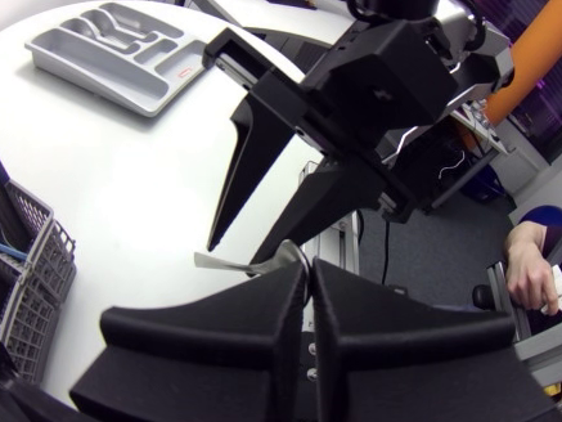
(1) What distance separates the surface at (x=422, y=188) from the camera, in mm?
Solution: It's roughly 1673 millimeters from the lens.
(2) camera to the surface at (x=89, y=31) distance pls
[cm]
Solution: 43.7 centimeters.
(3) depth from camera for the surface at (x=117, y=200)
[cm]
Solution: I'd estimate 33.9 centimeters.
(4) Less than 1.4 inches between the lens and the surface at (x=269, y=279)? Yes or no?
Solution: no
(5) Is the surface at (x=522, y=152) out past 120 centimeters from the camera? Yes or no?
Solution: yes
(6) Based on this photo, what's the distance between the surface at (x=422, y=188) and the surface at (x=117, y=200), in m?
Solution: ~1.733 meters
